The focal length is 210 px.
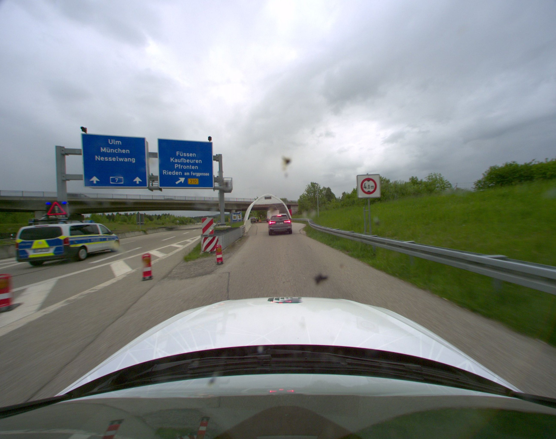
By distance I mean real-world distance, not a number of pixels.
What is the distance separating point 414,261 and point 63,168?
29.5 meters

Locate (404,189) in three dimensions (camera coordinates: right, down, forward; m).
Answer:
(14.65, -3.35, 24.83)

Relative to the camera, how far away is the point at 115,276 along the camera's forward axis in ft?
21.3

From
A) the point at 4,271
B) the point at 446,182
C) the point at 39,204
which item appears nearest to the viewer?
the point at 4,271

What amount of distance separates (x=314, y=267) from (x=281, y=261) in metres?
1.46

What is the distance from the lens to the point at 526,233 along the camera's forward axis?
16.1ft

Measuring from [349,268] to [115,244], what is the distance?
14699 millimetres

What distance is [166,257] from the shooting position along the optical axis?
32.4 ft

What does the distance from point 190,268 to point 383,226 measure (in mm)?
8354

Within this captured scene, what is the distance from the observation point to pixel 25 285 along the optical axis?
6.05m

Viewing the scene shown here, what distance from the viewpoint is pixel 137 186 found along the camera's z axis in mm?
20658

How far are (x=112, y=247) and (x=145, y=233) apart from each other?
30056 mm

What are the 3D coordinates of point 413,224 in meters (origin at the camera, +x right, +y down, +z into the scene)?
(5.79, 0.27, 9.14)

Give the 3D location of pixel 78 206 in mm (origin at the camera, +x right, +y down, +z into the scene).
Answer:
(-42612, -2344, 43494)

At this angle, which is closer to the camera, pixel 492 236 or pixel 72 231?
pixel 492 236

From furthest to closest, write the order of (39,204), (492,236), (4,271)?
(39,204), (4,271), (492,236)

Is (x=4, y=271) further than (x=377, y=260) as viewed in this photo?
Yes

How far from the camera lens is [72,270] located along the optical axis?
790 cm

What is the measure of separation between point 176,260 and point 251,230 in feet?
51.7

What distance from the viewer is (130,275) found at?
6.53m

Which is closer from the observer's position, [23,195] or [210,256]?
[210,256]

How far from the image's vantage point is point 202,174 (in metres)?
22.4

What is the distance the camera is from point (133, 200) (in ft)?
156
